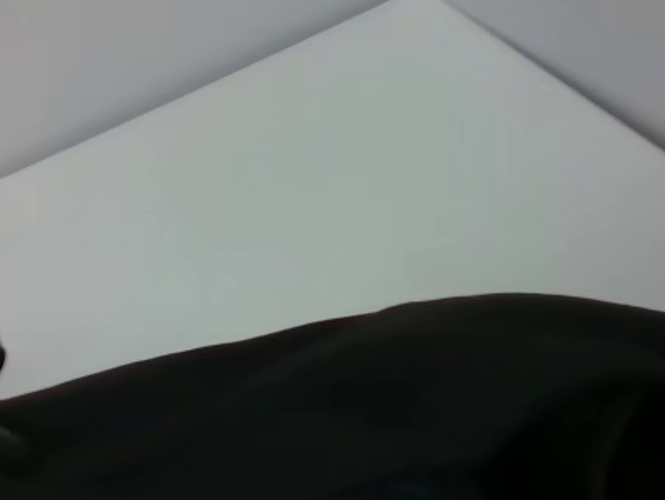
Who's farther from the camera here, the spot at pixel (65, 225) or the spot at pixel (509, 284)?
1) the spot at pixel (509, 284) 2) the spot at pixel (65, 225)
2
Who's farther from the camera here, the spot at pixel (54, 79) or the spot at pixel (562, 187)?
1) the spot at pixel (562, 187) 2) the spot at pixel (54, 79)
2
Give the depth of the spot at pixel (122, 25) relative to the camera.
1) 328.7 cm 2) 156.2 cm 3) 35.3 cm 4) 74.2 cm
4
